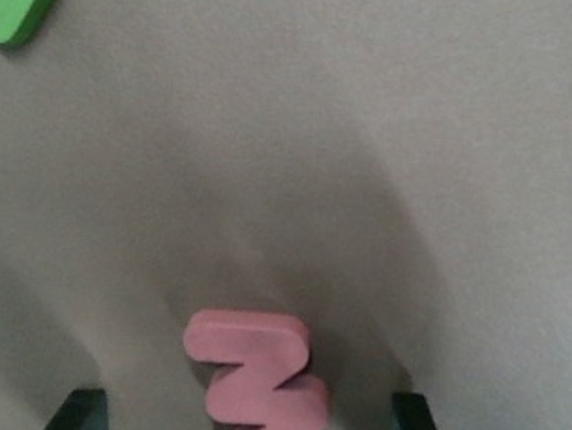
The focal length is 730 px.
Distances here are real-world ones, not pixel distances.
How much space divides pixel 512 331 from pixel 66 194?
9.7 cm

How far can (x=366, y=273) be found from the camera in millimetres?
151

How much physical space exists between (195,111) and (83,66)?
24 millimetres

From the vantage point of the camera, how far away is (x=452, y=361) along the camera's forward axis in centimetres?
15.4

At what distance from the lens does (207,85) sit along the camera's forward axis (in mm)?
144

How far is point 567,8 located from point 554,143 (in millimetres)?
26

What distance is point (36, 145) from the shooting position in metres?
0.149

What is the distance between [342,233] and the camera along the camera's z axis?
0.490 ft

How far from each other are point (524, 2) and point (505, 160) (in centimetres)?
3.1

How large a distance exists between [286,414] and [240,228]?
0.128 feet

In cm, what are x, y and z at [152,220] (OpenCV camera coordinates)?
(-2.7, 0.1, 15.1)

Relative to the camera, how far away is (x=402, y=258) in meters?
0.150

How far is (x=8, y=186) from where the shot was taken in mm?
151

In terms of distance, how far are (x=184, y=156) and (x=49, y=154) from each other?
0.028 meters

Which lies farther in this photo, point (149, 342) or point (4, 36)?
point (149, 342)

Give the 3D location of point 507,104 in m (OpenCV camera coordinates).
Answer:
(0.044, -0.022, 0.141)

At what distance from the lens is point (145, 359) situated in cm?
15.8

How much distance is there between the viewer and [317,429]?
0.152 metres

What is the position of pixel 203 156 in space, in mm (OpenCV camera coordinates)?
(-17, -12, 147)
